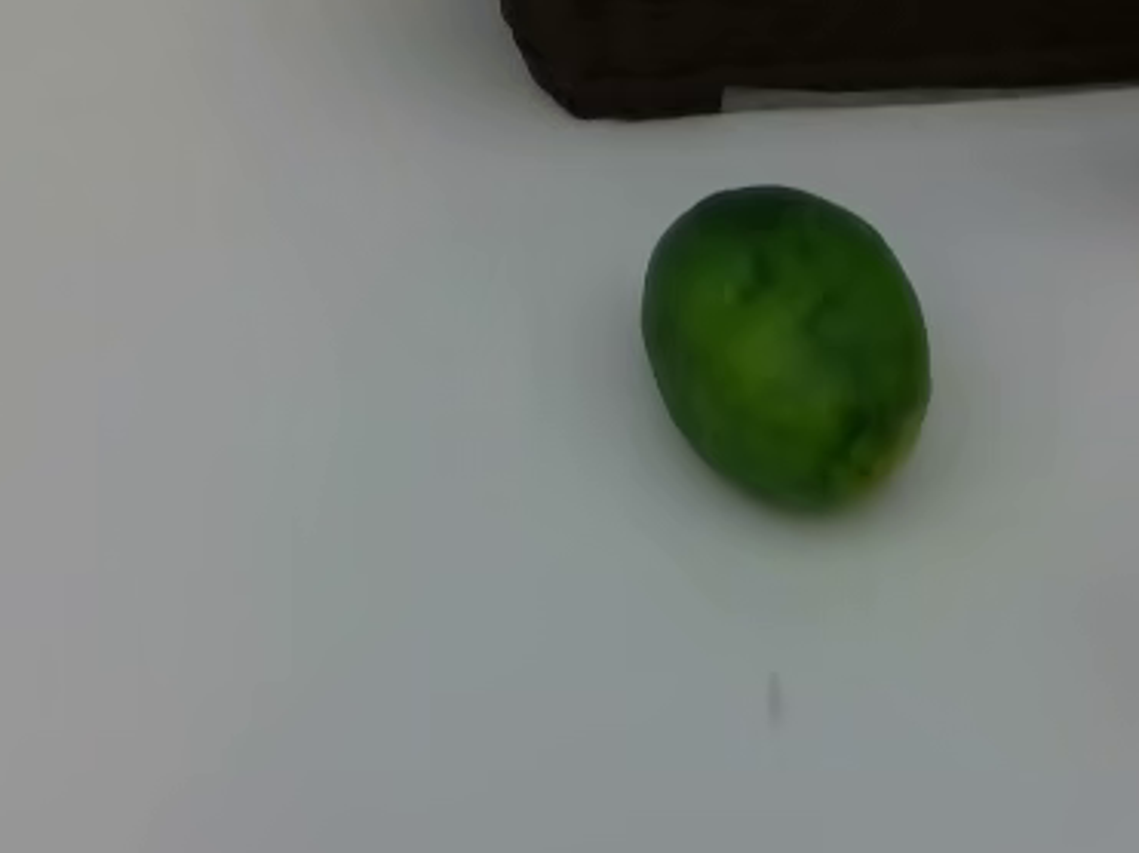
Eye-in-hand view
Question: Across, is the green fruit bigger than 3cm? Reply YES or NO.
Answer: YES

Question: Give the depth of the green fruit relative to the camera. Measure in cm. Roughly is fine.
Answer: 42cm

